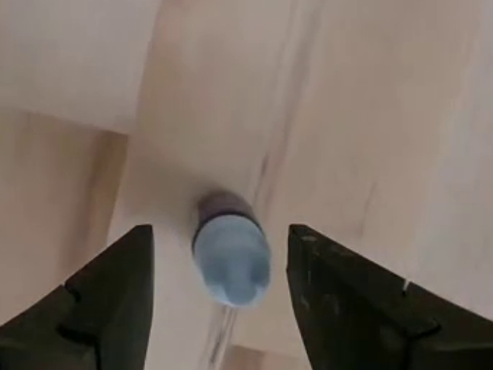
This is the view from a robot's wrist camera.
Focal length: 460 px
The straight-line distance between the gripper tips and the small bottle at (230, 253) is 0.5 cm.
